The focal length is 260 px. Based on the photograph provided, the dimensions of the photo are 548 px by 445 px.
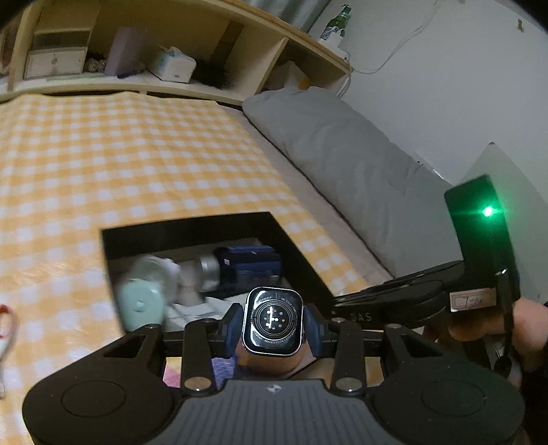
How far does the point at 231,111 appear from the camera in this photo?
0.634m

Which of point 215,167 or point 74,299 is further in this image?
point 215,167

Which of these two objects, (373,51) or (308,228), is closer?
(308,228)

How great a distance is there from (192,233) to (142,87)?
19.19 inches

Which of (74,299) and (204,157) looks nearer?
(74,299)

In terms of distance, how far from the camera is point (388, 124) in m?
0.747

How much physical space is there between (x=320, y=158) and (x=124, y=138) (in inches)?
16.07

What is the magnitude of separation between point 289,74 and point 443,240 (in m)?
0.769

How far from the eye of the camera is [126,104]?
15.96 inches

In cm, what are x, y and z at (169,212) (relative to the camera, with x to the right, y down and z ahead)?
(-13.8, -4.9, 31.6)

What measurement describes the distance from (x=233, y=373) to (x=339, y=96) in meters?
0.994

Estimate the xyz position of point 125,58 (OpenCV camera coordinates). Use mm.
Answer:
(-376, -487, 431)

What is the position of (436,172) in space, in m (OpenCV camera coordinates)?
(0.522, -0.248, 0.669)

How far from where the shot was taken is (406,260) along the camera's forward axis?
452 millimetres

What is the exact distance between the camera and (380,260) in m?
0.497

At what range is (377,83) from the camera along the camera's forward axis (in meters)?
0.723

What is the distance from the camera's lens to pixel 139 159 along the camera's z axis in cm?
34.4

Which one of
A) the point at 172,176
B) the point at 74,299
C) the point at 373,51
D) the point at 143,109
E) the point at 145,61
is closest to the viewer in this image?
the point at 74,299

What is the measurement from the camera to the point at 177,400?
0.177 ft

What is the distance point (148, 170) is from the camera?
0.342 metres

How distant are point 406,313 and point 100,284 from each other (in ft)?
0.886

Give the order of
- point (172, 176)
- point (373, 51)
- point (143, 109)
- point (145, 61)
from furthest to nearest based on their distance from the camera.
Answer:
point (373, 51)
point (145, 61)
point (143, 109)
point (172, 176)

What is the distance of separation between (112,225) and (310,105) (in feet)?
1.935
